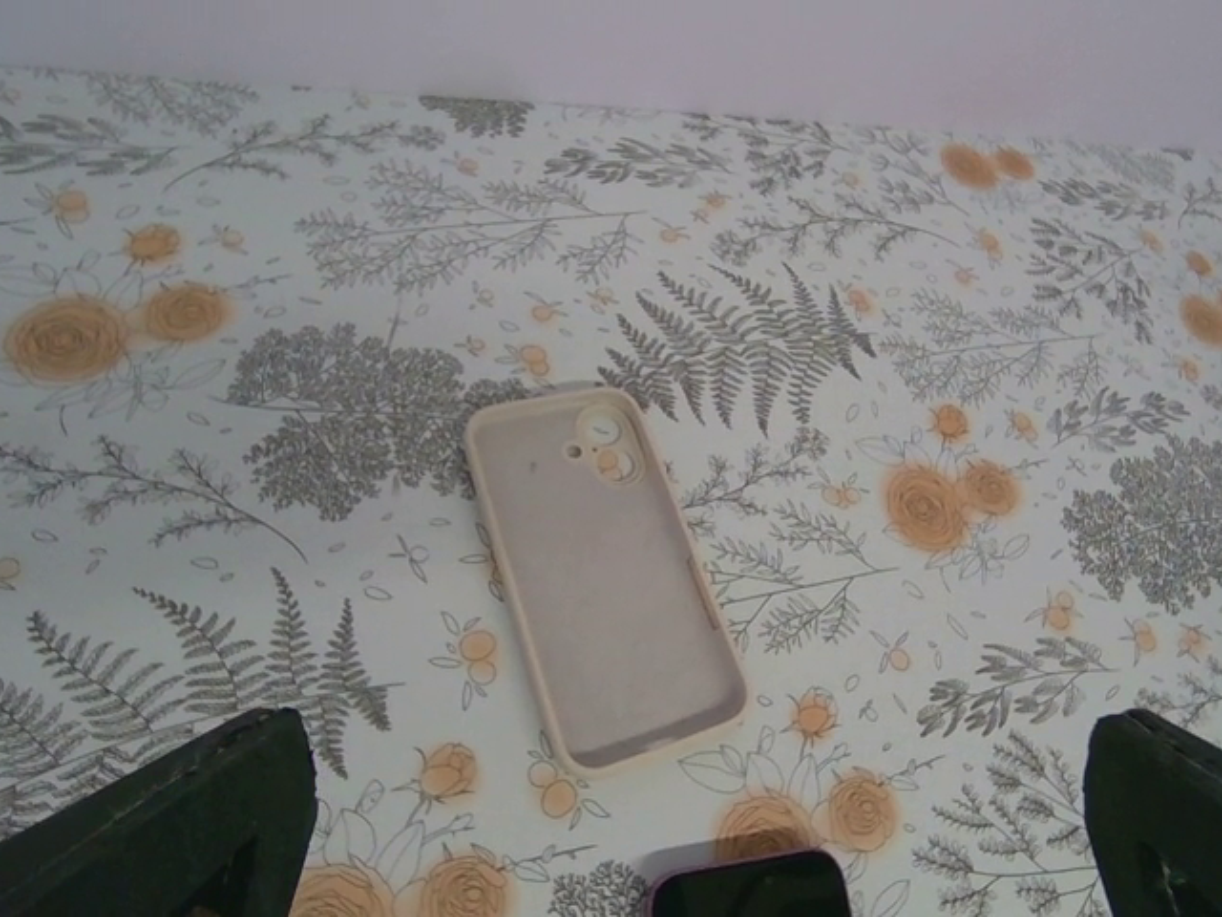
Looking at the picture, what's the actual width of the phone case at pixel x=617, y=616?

7.8 centimeters

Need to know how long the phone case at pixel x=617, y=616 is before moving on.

14.9 centimeters

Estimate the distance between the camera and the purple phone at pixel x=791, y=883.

28.2 centimeters

